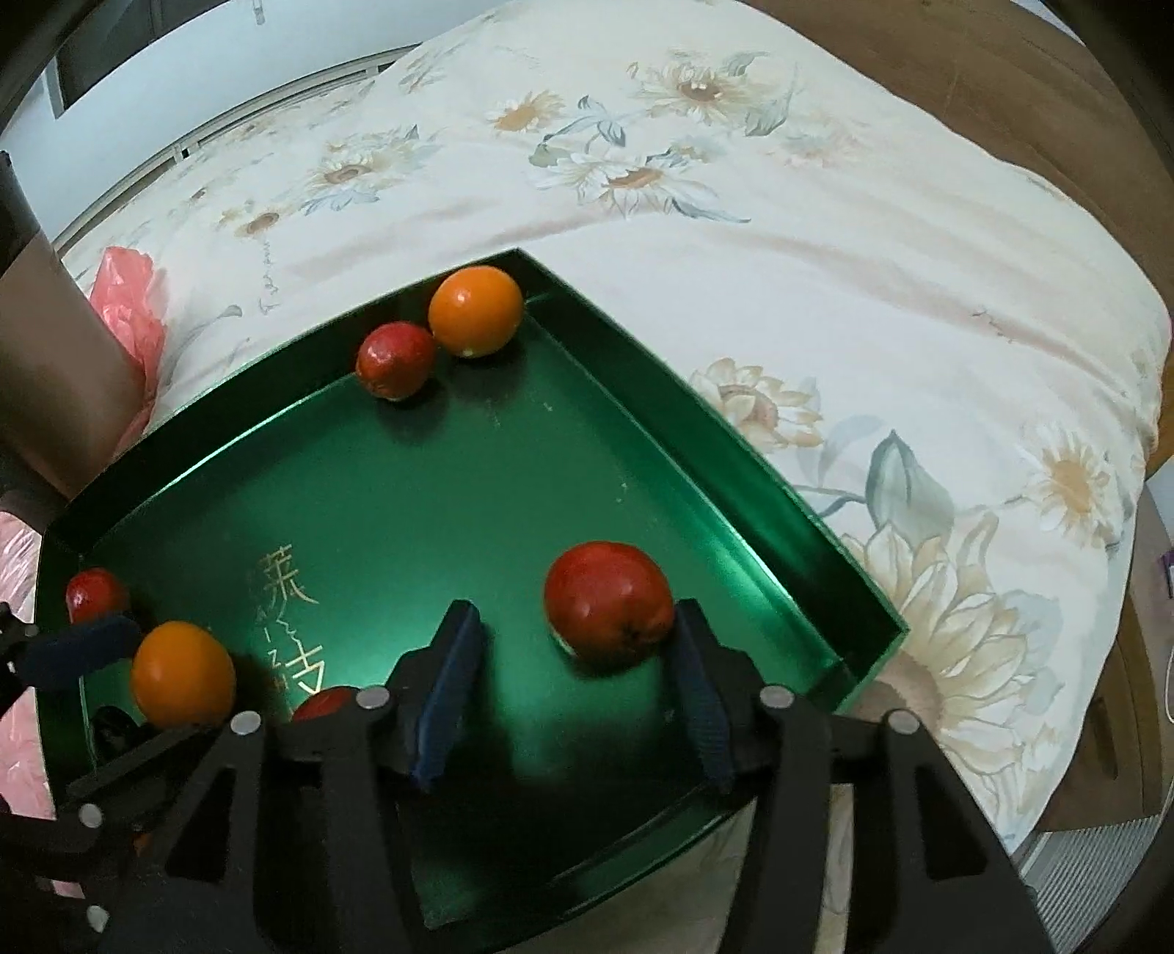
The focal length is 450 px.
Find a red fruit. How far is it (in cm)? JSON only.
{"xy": [605, 597], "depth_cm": 10.4}
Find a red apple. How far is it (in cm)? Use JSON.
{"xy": [315, 700], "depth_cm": 9.1}
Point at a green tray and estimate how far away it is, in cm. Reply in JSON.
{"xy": [307, 518], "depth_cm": 14.6}
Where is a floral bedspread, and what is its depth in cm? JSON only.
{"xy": [927, 336], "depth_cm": 18.5}
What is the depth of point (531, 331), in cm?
19.8
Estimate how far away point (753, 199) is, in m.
0.256
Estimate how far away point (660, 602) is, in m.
0.108
